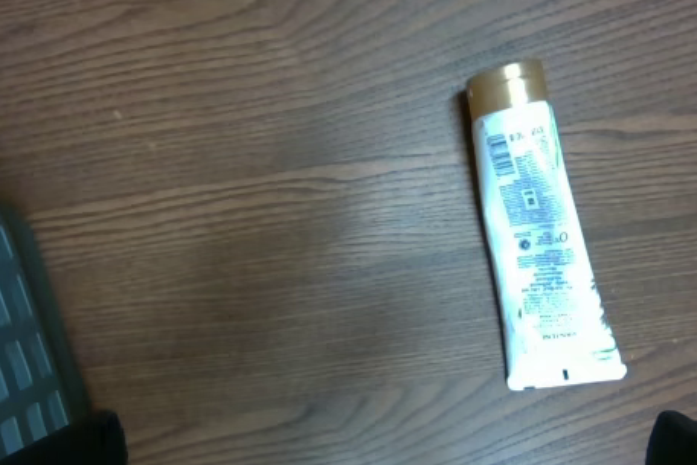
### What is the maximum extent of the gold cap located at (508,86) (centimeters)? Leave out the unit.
4.6

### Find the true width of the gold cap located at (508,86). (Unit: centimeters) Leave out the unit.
2.4

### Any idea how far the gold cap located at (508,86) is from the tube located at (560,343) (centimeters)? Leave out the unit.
16.4

